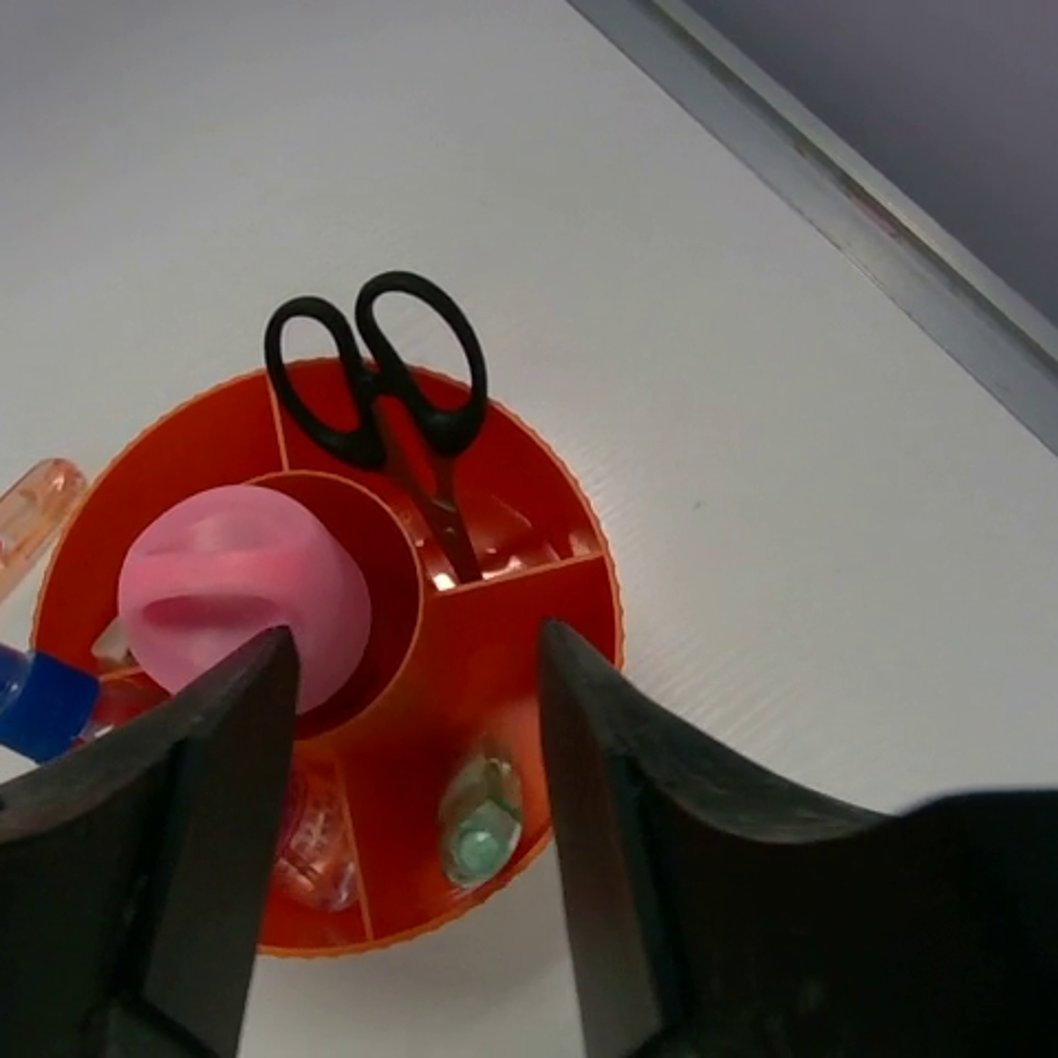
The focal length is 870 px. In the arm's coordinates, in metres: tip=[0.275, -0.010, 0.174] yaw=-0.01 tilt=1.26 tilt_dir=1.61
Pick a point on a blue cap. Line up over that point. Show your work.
Blue cap: pixel (31, 704)
Going straight down, the gripper lands at: (466, 718)
Gap right in the picture ≈ -0.091 m
Gap up in the picture ≈ 0.000 m
Picture right, in the arm's axes = (cos(yaw), sin(yaw)) = (cos(-0.01), sin(-0.01)) = (1.000, -0.010)
Picture up, in the arm's axes = (-sin(yaw), cos(yaw)) = (0.010, 1.000)
Move = gap right × picture right + gap up × picture up = -0.091 × (1.000, -0.010) + 0.000 × (0.010, 1.000) = (-0.091, 0.001) m
New position = tip + move = (0.275, -0.010) + (-0.091, 0.001) = (0.184, -0.009) m
Length of the move = √((-0.091)² + 0.001²) = 0.091 m
Already lined up (within 0.02 m)? 0.091 ≥ 0.02, so no
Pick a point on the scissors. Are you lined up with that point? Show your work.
Scissors: pixel (448, 430)
Going straight down, the gripper lands at: (466, 718)
Gap right in the picture ≈ -0.001 m
Gap up in the picture ≈ 0.072 m
Picture right, in the arm's axes = (cos(yaw), sin(yaw)) = (cos(-0.01), sin(-0.01)) = (1.000, -0.010)
Picture up, in the arm's axes = (-sin(yaw), cos(yaw)) = (0.010, 1.000)
Move = gap right × picture right + gap up × picture up = -0.001 × (1.000, -0.010) + 0.072 × (0.010, 1.000) = (0.000, 0.072) m
New position = tip + move = (0.275, -0.010) + (0.000, 0.072) = (0.275, 0.062) m
Length of the move = √(0.000² + 0.072²) = 0.072 m
Lined up (within 0.02 m)? 0.072 ≥ 0.02, so no
